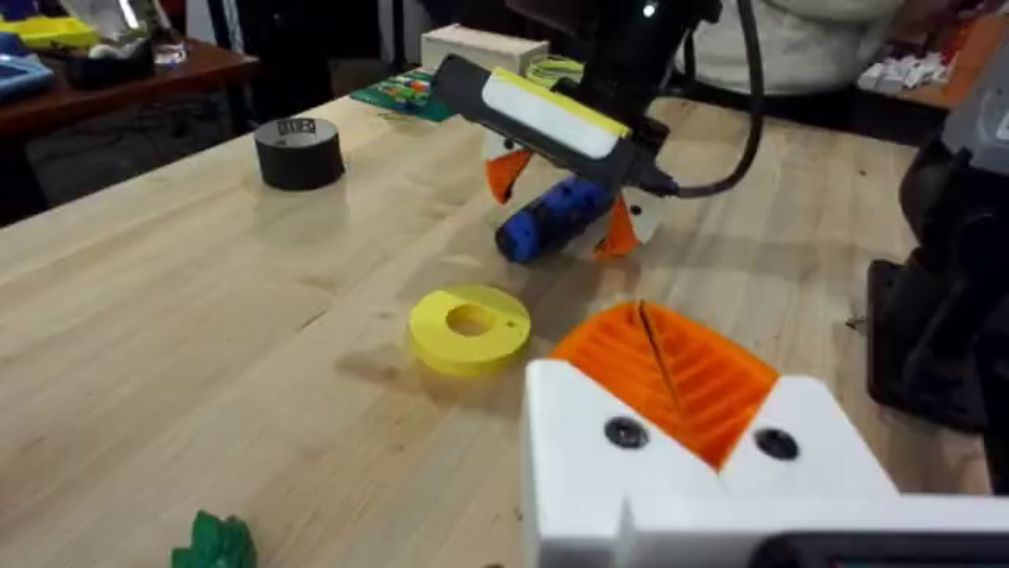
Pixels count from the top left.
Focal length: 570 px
What width must the gripper clear to close on the black tape roll at [295, 141]? 7.9 centimeters
